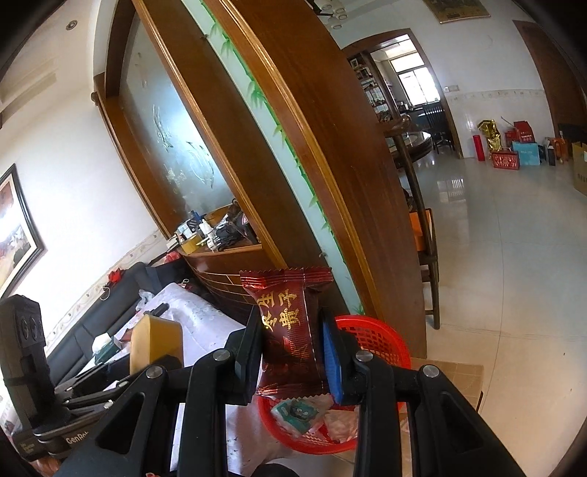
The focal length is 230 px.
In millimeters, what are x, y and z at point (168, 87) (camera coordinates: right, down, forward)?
(-496, -688, 638)

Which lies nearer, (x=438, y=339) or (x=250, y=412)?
(x=250, y=412)

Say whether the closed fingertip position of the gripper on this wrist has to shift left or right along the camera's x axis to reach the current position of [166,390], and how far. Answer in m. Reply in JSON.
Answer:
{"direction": "left", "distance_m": 0.044}

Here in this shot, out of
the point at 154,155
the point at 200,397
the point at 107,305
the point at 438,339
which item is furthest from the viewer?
the point at 107,305

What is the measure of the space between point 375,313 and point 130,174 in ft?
6.116

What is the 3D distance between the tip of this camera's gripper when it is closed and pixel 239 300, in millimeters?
911

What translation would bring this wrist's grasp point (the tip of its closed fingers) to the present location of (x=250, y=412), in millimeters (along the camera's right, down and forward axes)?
(-70, 240, 190)

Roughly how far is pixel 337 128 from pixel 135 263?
6.656ft

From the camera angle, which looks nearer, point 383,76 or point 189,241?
point 189,241

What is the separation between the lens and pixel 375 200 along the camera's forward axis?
1.408ft

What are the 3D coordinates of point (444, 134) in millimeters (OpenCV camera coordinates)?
(2848, -2198, 2967)

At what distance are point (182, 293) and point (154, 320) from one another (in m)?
0.771

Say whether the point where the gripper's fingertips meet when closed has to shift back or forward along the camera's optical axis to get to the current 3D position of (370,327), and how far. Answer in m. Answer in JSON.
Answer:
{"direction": "forward", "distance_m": 0.175}

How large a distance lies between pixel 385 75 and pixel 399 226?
174.14 inches

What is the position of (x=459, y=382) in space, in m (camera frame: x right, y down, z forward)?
(0.312, 0.235, 0.274)

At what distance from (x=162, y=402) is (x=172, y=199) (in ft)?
5.304

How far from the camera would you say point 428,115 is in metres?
2.954

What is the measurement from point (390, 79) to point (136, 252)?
483.5 centimetres

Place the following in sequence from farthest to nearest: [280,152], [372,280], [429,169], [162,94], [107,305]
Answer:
[429,169] → [107,305] → [162,94] → [280,152] → [372,280]

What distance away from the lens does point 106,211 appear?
1.540 m

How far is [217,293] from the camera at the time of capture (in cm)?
115.4

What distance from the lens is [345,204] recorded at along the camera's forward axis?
36.0 cm

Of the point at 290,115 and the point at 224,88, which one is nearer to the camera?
the point at 290,115

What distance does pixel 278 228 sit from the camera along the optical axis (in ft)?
1.956

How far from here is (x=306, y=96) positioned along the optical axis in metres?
0.296

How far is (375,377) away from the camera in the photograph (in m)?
0.063

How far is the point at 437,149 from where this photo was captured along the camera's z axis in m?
3.104
